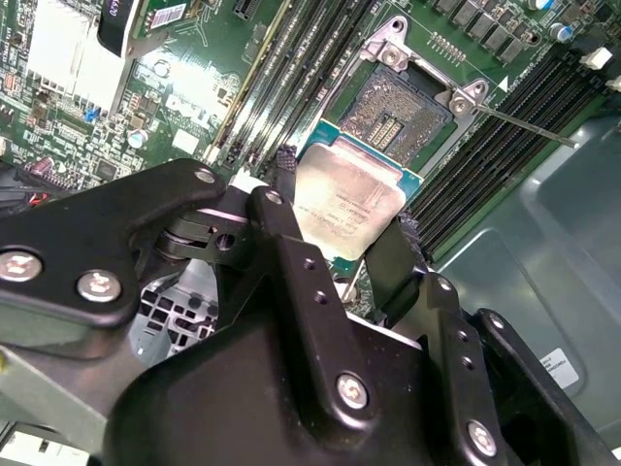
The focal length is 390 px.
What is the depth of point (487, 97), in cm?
20.7
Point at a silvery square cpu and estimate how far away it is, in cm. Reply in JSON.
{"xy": [349, 208], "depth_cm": 14.4}
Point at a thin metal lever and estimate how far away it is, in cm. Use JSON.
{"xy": [525, 124], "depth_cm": 18.5}
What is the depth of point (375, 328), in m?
0.092
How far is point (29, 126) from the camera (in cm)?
22.6
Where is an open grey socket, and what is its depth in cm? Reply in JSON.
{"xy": [393, 107], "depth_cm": 21.0}
